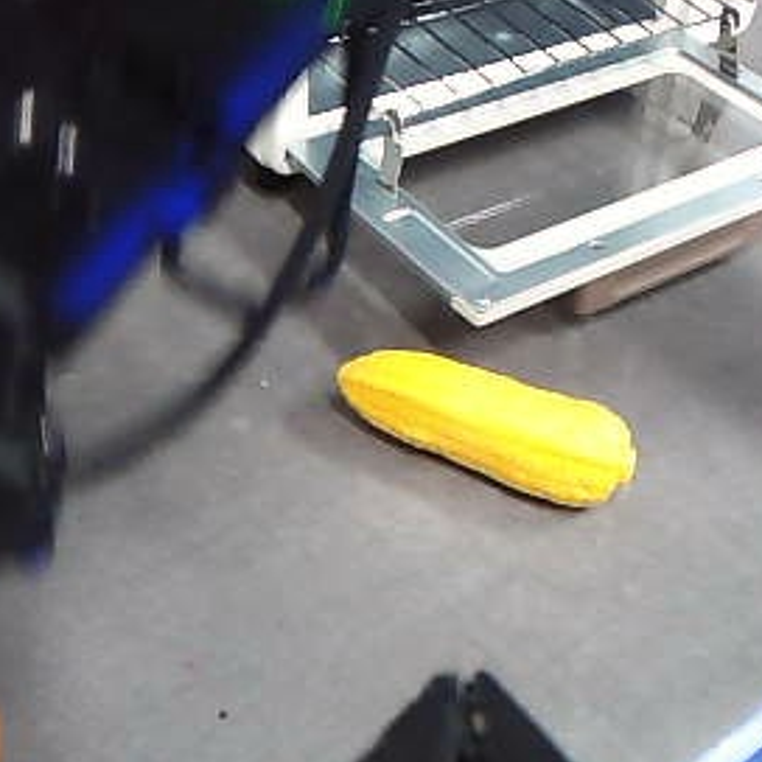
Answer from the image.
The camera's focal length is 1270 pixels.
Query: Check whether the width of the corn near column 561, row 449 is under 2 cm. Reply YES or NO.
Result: NO
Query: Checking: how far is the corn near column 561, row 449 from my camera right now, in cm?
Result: 52.2 cm
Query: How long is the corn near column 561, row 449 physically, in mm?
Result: 132 mm
